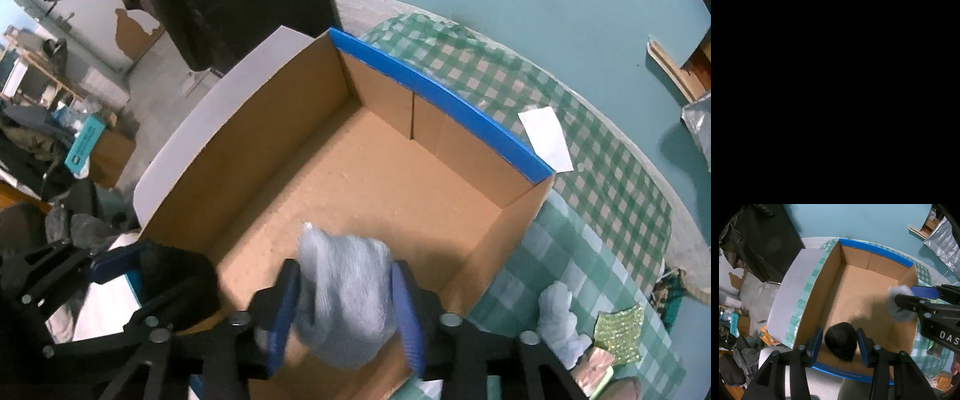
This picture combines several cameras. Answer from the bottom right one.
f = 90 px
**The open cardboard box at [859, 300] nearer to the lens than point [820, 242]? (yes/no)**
yes

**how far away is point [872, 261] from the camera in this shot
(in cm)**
24.5

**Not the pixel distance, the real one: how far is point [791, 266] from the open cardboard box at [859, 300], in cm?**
30.2

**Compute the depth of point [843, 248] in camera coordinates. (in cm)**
23.6

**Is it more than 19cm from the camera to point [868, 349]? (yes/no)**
no

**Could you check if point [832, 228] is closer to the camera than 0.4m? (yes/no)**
no

